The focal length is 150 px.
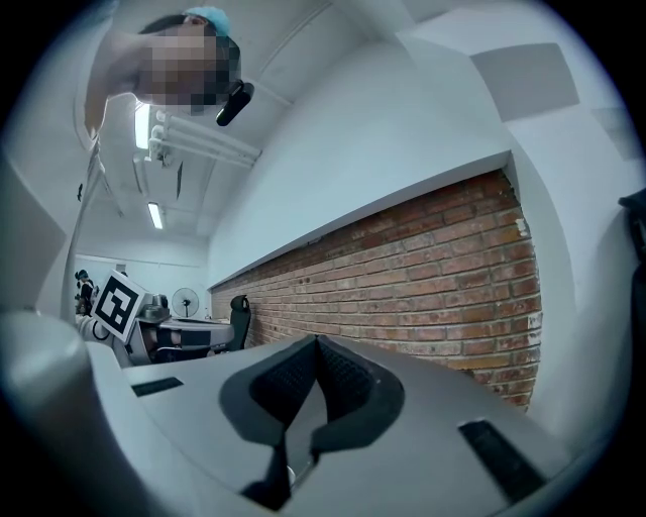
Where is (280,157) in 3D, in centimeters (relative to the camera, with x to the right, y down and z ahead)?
(-36.9, -90.5, 118.0)

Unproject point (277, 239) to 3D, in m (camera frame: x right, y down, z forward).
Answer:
(-0.302, -0.131, 1.005)

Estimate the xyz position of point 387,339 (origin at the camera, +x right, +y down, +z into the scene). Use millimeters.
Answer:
(276, 341, 574)

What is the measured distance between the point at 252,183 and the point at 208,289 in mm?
3385

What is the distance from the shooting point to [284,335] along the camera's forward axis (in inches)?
42.42

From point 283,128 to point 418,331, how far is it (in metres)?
1.959

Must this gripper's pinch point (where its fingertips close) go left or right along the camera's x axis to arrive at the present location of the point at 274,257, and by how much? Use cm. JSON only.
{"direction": "left", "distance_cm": 40.7}

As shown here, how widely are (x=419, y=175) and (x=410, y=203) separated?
0.157 meters

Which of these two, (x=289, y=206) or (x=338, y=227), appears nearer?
(x=338, y=227)

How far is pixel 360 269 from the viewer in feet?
2.316

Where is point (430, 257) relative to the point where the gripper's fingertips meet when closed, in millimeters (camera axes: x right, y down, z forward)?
(413, -58, 395)

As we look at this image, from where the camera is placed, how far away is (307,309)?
929mm

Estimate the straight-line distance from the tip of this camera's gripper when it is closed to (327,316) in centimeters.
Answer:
75.3

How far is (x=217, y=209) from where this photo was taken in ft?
10.014

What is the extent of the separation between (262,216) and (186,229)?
4231 millimetres

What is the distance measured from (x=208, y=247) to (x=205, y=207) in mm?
1542

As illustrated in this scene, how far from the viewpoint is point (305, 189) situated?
0.846m

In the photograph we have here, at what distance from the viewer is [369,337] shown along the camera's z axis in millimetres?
627

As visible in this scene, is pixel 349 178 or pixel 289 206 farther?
pixel 289 206

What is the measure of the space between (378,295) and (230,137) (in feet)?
6.968

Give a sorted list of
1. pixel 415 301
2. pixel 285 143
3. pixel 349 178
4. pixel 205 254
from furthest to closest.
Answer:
pixel 205 254
pixel 285 143
pixel 349 178
pixel 415 301

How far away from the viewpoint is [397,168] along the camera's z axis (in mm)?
480

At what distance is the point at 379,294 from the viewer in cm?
62.9

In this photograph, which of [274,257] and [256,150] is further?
[256,150]

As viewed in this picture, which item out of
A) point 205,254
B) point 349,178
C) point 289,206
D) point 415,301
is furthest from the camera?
point 205,254

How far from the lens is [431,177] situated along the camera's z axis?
0.398 m

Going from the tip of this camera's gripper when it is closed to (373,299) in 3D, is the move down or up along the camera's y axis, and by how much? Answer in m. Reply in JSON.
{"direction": "down", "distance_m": 0.124}
